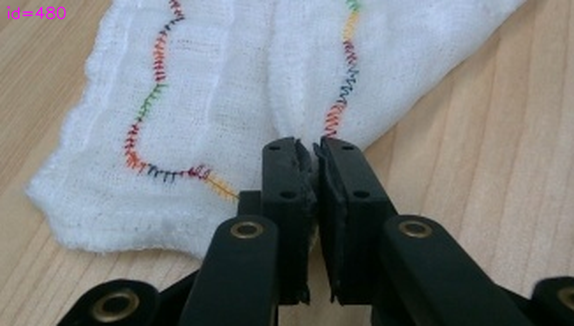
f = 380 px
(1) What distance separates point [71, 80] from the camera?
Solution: The depth is 147 mm.
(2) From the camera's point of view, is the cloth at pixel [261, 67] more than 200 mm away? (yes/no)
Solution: no
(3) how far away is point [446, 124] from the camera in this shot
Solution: I'd estimate 123 mm.
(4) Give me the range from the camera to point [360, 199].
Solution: Roughly 77 mm.
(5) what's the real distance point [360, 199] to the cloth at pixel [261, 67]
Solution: I'd say 65 mm.
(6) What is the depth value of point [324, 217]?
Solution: Around 93 mm.
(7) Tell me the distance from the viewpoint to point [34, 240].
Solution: Maybe 122 mm.
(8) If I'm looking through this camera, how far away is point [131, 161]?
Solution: 111 mm or so.
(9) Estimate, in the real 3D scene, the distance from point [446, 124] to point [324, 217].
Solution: It comes to 57 mm.
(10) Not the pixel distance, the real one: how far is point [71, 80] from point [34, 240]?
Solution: 63 mm
